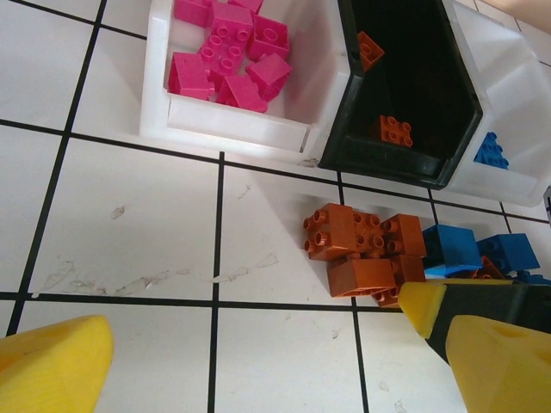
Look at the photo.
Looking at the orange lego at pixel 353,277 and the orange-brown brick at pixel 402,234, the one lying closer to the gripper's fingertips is the orange lego.
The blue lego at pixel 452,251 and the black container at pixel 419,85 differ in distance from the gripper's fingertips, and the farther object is the black container.
